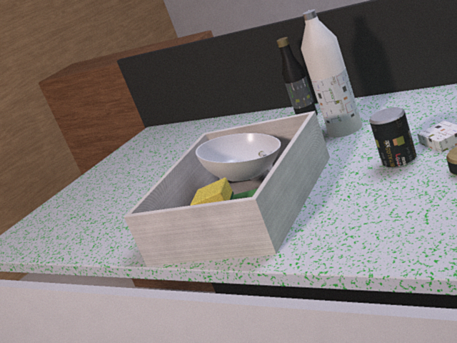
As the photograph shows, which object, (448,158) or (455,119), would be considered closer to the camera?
(448,158)

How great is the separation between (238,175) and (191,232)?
0.660ft

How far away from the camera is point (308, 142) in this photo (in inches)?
57.86

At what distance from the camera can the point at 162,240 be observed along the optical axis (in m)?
1.348

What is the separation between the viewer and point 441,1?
5.358 ft

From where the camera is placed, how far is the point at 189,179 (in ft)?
5.158

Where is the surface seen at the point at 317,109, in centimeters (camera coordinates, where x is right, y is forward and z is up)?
(25.3, 191.4, 17.6)

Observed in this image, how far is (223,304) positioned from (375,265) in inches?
11.68

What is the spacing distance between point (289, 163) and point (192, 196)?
0.990 ft

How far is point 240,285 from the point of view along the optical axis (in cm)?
255.0

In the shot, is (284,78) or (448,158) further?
(284,78)

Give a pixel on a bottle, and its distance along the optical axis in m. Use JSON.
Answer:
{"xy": [295, 80], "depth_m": 1.818}

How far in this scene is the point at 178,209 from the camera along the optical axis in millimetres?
1293

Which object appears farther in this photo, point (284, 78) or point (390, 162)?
point (284, 78)

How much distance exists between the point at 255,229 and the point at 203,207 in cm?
10.6

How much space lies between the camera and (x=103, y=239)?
1.606 meters

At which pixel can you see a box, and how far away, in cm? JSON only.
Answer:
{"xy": [439, 136], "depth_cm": 140.6}

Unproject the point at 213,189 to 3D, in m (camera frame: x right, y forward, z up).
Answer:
(-0.031, 1.366, -0.035)

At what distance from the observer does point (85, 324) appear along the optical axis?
1.181 m
